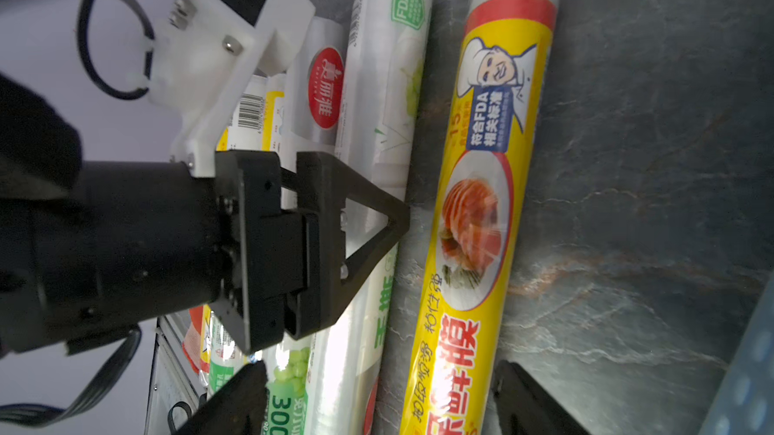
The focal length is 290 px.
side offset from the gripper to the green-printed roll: left 71 millimetres
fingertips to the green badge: 174 millimetres
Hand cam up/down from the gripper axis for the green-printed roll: down
